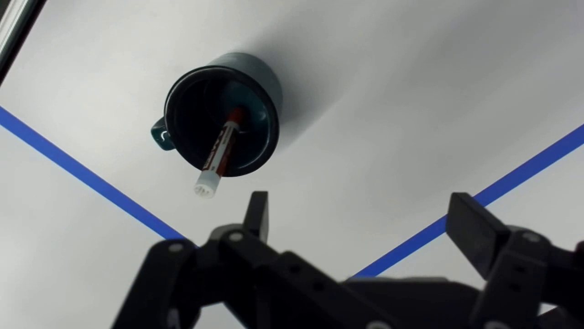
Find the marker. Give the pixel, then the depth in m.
x=219, y=152, 0.303 m
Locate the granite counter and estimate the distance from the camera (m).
I can't find the granite counter in this picture.
